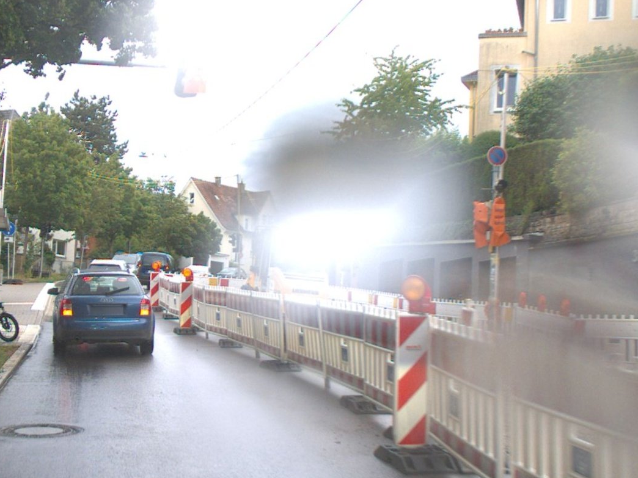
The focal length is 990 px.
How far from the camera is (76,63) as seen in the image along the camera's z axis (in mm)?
17348

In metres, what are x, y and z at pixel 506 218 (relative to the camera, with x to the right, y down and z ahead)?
(4.76, -0.48, 25.77)

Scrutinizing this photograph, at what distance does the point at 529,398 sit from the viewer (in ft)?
20.9

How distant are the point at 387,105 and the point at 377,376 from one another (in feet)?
167

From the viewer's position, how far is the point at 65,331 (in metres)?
15.7

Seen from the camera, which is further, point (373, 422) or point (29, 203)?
point (29, 203)

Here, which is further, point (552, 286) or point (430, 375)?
point (552, 286)

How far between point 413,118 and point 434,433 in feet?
172

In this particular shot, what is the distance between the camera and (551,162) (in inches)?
939

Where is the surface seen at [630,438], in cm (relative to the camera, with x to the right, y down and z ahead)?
(155, 95, 504)

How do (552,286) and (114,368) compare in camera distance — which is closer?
(114,368)

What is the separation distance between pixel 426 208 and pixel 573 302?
1238 centimetres

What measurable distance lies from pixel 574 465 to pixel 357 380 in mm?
5898

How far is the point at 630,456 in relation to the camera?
5.05 metres

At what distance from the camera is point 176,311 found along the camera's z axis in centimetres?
2647

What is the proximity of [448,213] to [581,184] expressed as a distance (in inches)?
310

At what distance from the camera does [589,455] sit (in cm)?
554

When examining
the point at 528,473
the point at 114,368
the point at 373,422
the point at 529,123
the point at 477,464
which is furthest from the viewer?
the point at 529,123

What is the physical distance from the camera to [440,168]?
35364mm

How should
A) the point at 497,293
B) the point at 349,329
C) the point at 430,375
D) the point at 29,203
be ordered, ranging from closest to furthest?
the point at 430,375 → the point at 349,329 → the point at 497,293 → the point at 29,203

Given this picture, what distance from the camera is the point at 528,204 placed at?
81.4ft

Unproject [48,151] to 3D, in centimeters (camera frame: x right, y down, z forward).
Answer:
(-1308, -405, 4706)

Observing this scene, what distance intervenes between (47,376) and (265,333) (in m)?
4.20
